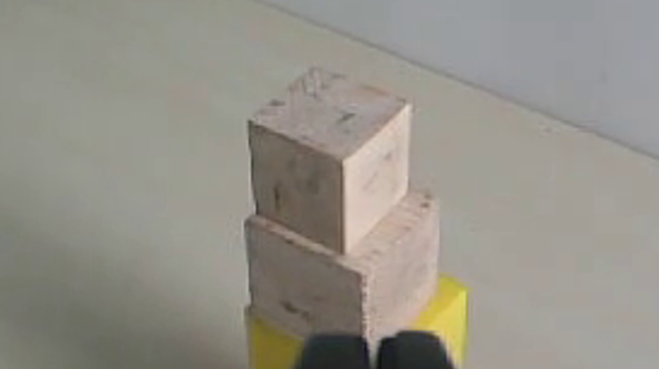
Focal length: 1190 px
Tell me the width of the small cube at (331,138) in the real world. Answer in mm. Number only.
61
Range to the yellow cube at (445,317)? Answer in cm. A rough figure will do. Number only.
44
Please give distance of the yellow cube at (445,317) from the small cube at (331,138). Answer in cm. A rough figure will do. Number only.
9
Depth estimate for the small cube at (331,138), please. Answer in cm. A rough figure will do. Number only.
40
